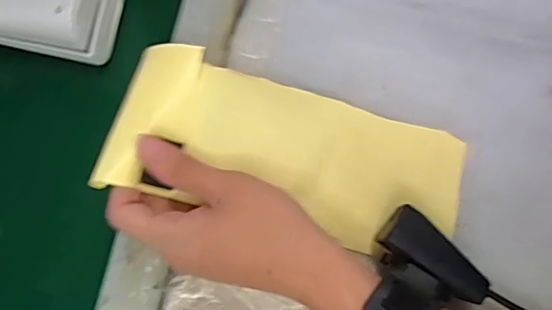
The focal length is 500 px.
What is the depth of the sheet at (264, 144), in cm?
33.6
